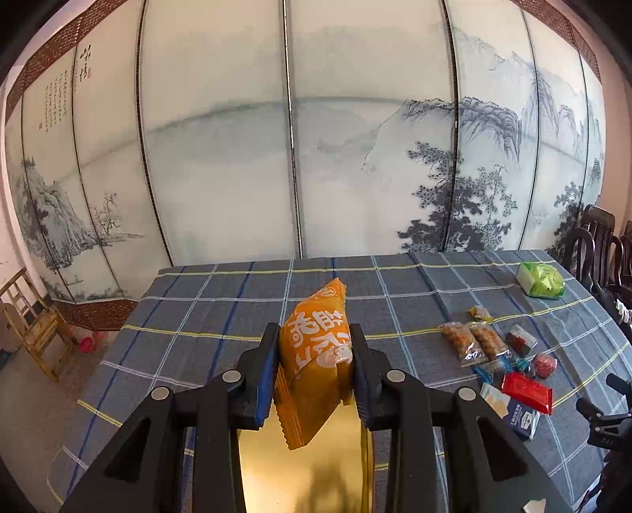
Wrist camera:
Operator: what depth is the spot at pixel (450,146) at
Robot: Roughly 594 mm from the viewpoint.
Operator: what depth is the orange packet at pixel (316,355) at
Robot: Roughly 90 mm from the viewpoint.
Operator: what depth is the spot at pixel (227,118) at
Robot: Roughly 566 mm from the viewpoint.
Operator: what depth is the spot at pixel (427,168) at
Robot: Roughly 637 mm from the viewpoint.
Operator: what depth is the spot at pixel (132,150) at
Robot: Roughly 585 mm from the viewpoint.
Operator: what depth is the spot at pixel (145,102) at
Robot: Roughly 499 mm from the viewpoint.
